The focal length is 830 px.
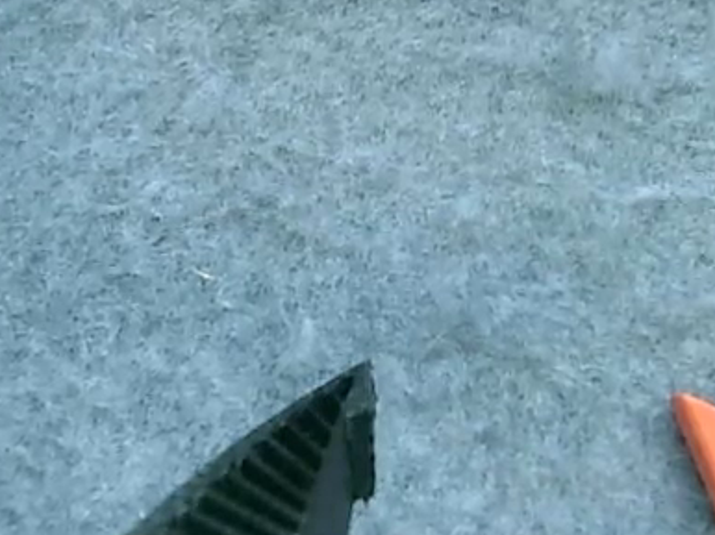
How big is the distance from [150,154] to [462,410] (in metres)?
0.090

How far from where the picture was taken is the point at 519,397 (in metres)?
0.168

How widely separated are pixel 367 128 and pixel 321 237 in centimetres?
2.7

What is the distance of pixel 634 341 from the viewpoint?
168mm

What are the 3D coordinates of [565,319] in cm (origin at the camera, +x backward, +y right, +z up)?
(-17.1, 4.3, -1.1)

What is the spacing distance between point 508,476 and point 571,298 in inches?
1.52

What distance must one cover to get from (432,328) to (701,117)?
0.074 meters

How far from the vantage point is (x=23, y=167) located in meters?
0.196

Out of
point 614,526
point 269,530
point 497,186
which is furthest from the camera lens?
point 497,186

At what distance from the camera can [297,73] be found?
19.3 cm

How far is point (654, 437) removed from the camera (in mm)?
163

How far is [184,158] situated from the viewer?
0.627 feet

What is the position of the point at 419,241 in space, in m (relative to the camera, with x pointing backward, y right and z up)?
(-0.179, 0.013, 0.006)

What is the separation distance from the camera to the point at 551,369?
0.169 m

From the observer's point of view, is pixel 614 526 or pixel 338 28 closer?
pixel 614 526

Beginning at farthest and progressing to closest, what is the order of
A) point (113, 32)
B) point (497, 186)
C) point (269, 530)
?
point (113, 32)
point (497, 186)
point (269, 530)

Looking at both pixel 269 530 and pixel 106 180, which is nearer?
pixel 269 530

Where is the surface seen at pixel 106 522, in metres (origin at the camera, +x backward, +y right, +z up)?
(-0.173, -0.050, -0.051)

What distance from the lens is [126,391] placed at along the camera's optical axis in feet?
0.589

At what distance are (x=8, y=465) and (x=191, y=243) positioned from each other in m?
0.059

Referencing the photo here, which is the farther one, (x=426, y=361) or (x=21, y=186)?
(x=21, y=186)

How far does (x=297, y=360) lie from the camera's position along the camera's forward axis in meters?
0.176

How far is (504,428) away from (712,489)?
1.59 inches
